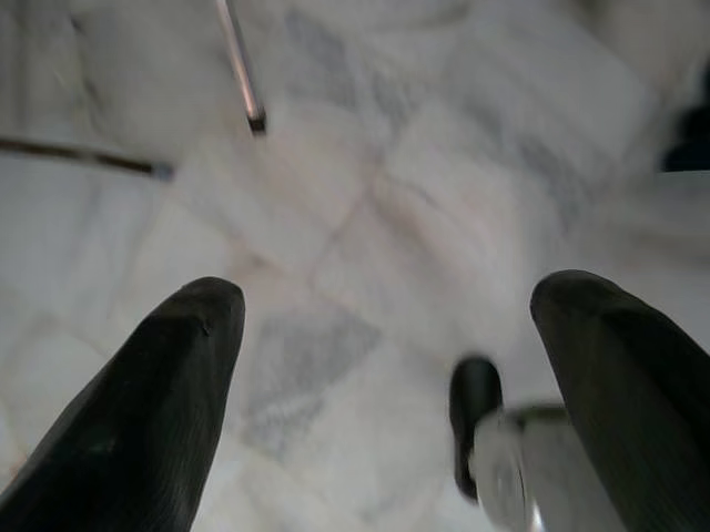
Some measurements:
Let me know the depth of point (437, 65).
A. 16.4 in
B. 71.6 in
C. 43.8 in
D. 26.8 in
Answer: D
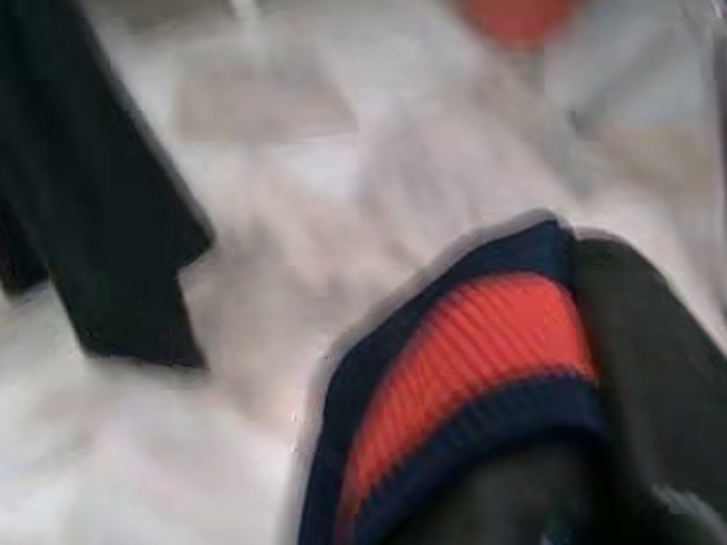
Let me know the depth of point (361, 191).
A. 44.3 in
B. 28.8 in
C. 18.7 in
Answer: A
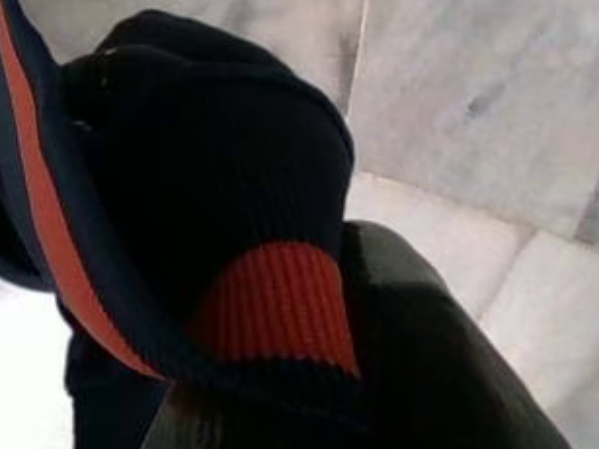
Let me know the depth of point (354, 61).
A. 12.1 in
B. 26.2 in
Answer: B
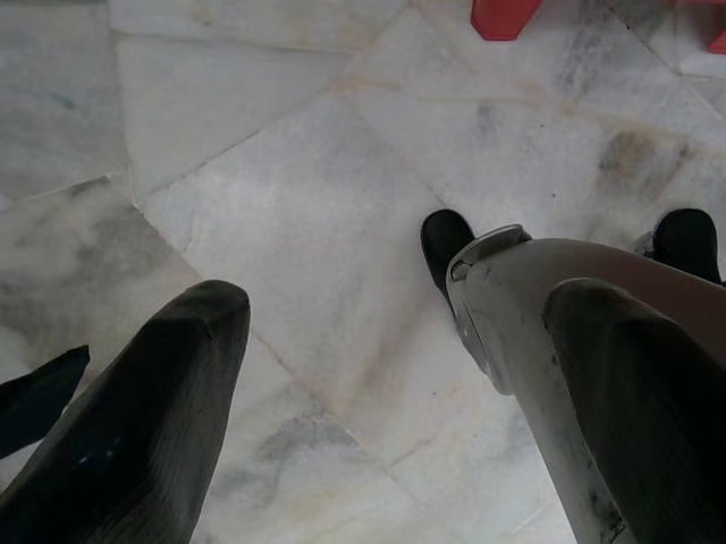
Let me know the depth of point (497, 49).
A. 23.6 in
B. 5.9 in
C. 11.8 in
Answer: A
